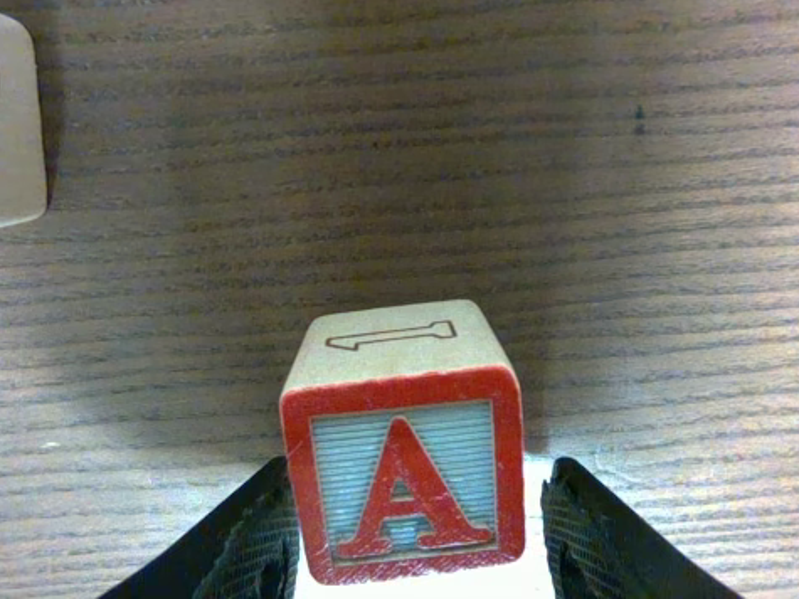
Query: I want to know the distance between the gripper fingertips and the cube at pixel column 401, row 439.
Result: I estimate 0.028m.
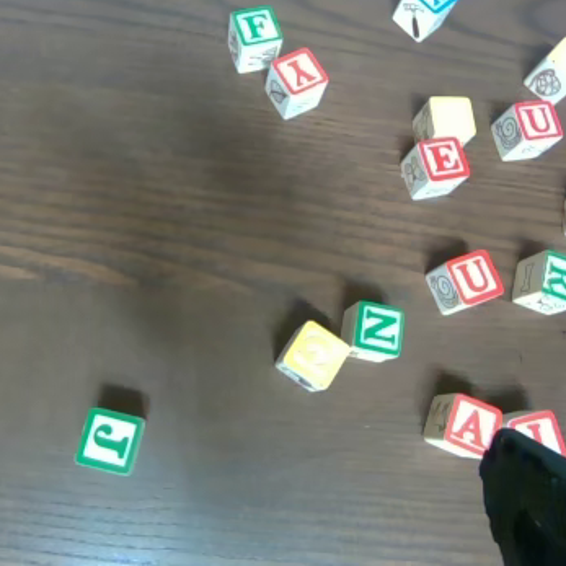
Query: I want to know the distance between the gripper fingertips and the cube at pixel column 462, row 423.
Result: I estimate 0.253m.
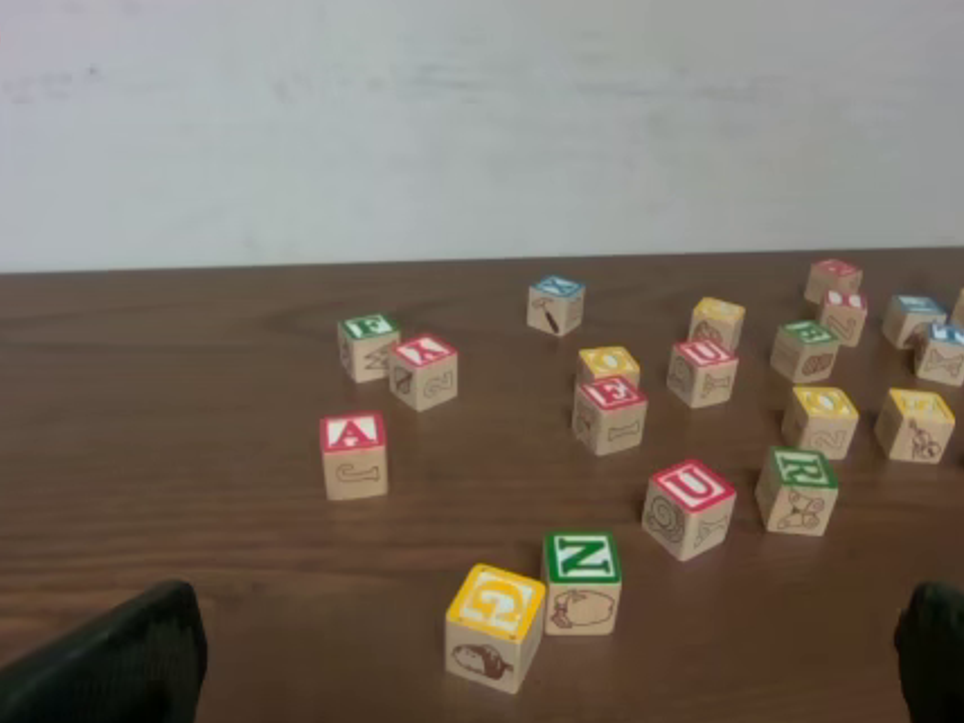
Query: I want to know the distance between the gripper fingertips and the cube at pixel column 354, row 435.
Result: I estimate 0.275m.
